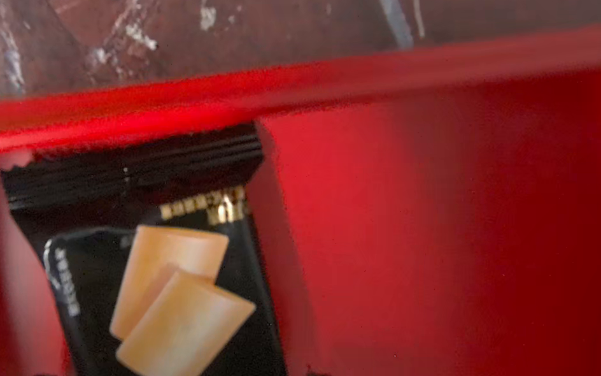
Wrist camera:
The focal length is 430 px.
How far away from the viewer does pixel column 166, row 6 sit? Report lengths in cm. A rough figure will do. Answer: 9 cm.
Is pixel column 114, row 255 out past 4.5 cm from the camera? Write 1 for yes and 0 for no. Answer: 1
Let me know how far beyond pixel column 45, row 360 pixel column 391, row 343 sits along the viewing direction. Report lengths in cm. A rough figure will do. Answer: It's 3 cm farther away.
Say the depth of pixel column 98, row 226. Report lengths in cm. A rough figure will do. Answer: Depth: 8 cm.
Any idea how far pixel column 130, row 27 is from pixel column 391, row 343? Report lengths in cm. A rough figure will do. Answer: About 10 cm apart.
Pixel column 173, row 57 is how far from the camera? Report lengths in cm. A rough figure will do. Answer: 9 cm from the camera.
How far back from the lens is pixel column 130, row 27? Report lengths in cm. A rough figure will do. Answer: Its depth is about 9 cm.
